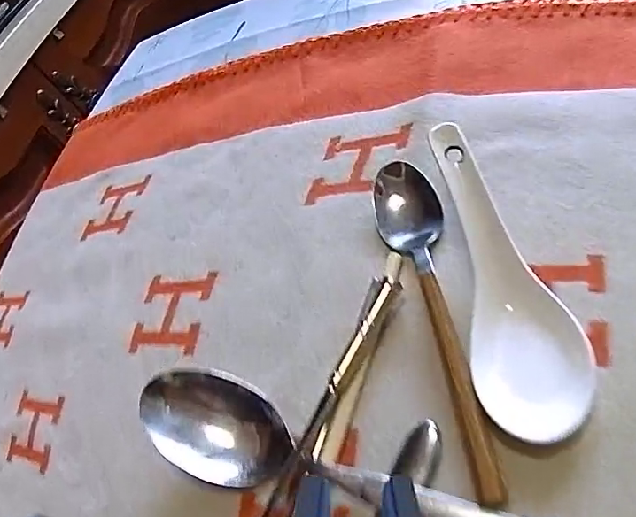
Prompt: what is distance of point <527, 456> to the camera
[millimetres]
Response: ~155 millimetres

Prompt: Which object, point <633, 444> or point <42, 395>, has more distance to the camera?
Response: Point <42, 395>

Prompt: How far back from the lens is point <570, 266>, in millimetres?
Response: ~185 millimetres

